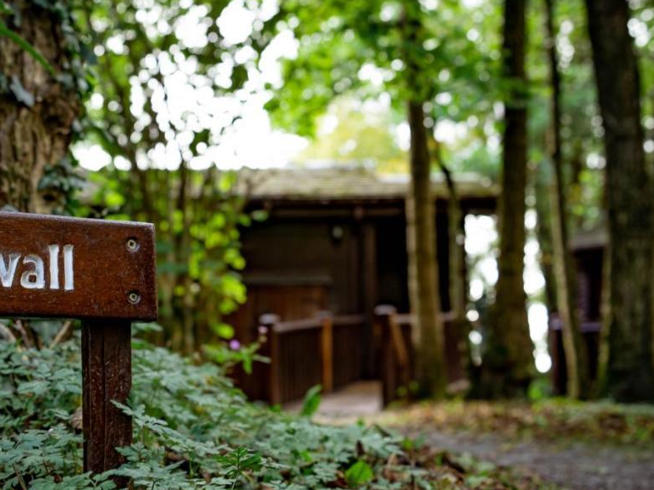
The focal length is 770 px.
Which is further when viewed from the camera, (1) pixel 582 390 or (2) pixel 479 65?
(1) pixel 582 390

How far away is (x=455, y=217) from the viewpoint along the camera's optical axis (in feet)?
38.3

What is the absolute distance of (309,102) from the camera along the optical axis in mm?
7930

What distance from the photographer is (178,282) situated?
6.43 metres

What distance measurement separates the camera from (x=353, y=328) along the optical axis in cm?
1413

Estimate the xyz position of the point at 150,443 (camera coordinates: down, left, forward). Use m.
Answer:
(0.68, 0.60, 2.58)

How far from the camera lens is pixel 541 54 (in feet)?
67.6

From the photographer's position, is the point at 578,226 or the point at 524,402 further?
the point at 578,226

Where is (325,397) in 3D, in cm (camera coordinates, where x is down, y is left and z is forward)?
(243, 4, 1230)

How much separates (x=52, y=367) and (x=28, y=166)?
133 centimetres

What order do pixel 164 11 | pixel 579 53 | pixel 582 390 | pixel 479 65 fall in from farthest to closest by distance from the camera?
1. pixel 579 53
2. pixel 582 390
3. pixel 479 65
4. pixel 164 11

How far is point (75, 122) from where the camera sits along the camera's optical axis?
13.0 ft

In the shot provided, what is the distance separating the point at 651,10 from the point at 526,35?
11261 mm

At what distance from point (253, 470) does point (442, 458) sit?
1855 millimetres

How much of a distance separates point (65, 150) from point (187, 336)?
2.66m

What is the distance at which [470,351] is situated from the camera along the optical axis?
38.1ft

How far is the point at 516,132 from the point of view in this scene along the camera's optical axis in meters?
10.6

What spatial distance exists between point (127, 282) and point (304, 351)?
9.71 metres

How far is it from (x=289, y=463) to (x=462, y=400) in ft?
27.2

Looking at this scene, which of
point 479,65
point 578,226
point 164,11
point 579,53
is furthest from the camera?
point 578,226

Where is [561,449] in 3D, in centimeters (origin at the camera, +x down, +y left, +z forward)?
(188, -213, 728)

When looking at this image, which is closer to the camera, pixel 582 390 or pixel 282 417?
pixel 282 417

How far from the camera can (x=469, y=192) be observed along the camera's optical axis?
47.1 ft
